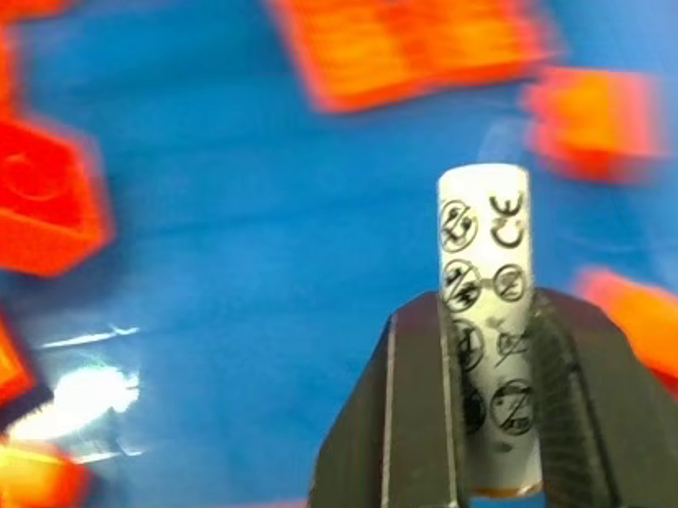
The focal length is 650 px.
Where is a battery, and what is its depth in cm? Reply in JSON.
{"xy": [485, 292], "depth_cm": 9.2}
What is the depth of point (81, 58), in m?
0.202
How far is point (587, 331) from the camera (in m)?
0.080
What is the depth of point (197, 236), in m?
0.176
